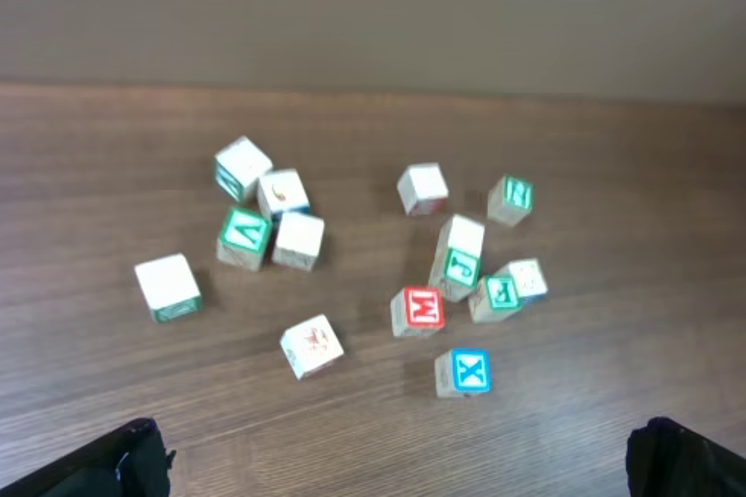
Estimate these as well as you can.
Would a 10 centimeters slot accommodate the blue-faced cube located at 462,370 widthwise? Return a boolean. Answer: True
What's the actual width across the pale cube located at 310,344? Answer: 3.4 centimeters
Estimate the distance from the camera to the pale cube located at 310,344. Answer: 32.8 centimeters
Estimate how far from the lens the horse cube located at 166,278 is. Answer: 31.2 centimeters
